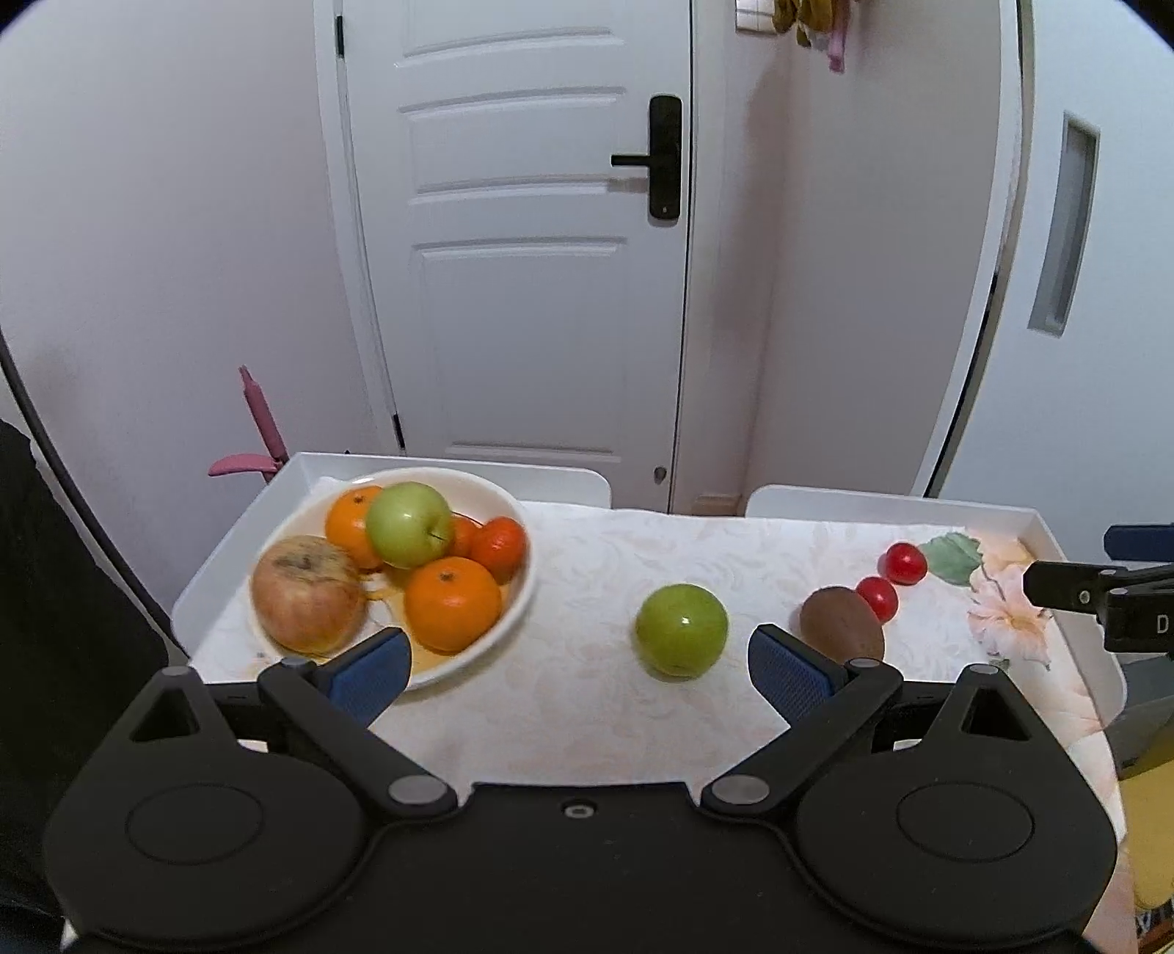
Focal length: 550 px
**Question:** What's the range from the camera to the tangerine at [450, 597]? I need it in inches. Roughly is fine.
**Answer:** 12 in.

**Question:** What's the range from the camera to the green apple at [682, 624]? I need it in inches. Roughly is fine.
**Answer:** 11 in.

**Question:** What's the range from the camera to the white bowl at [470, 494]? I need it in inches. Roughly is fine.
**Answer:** 16 in.

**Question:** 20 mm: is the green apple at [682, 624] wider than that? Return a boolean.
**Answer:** True

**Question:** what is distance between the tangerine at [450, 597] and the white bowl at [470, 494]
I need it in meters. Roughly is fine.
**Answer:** 0.12 m.

